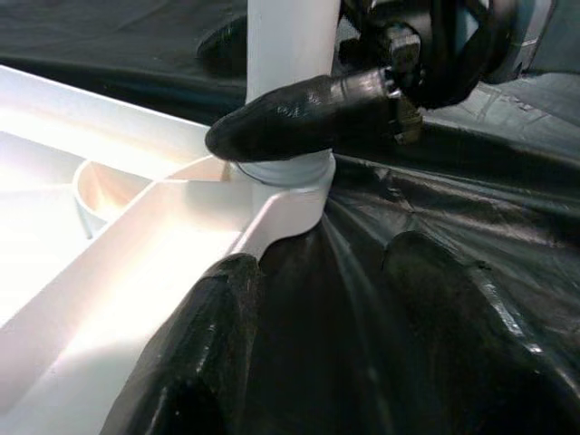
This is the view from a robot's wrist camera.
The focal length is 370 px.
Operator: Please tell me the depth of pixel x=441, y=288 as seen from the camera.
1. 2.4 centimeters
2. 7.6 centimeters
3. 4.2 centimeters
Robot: 2.
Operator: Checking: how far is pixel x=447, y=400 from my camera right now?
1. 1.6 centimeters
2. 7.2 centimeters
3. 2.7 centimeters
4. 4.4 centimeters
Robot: 2.
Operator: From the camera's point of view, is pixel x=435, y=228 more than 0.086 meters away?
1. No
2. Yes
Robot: 2.
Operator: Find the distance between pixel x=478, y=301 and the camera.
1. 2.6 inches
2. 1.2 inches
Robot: 1.
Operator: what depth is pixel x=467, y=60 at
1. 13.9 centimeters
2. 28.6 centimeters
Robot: 1.
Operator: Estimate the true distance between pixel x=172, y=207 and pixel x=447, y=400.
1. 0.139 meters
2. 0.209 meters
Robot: 1.
